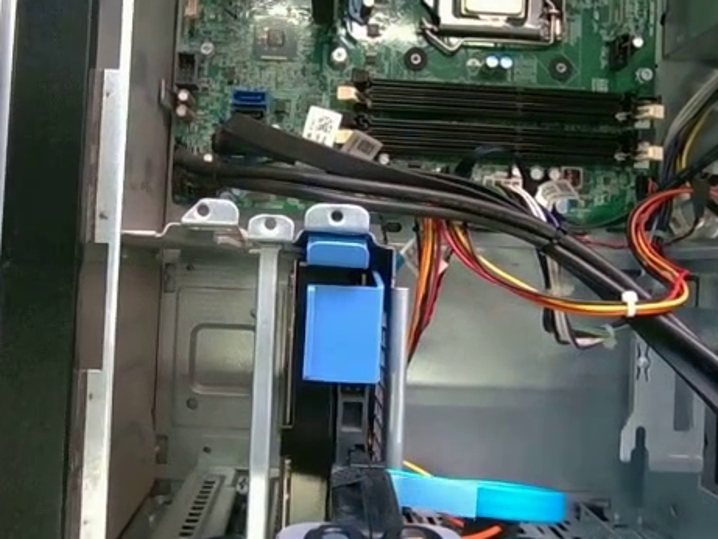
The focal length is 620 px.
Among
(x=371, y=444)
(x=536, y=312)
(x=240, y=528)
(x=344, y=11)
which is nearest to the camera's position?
(x=371, y=444)

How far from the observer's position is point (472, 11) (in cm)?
31.1

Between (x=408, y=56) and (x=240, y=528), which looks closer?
(x=240, y=528)

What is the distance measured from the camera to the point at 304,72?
0.307 m

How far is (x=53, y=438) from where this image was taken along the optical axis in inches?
5.69

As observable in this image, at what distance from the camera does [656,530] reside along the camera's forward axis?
31.5 centimetres

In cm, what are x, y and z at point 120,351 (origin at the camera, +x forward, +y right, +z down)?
(24.1, -9.5, 3.3)

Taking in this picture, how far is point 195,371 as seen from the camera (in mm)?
316

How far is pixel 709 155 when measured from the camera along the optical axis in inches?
12.20

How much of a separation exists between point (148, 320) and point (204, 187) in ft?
0.226

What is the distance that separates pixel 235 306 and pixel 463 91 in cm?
15.9

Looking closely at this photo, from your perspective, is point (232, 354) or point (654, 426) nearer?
point (654, 426)

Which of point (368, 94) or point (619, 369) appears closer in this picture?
point (368, 94)

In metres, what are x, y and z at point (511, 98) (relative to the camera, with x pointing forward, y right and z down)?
(0.312, 0.077, -0.086)

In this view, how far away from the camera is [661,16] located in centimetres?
33.3

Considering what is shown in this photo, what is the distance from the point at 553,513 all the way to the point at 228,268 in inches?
7.94

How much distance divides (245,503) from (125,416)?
66mm

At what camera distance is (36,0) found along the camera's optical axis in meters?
0.144

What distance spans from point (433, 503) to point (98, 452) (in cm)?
8.6

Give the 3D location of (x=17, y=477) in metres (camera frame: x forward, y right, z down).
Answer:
(0.144, -0.082, 0.050)

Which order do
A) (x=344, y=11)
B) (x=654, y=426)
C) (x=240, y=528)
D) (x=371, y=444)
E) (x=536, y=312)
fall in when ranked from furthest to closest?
(x=536, y=312)
(x=344, y=11)
(x=654, y=426)
(x=240, y=528)
(x=371, y=444)

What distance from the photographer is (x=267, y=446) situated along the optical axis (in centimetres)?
16.8

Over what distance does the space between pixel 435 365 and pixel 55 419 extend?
8.54 inches
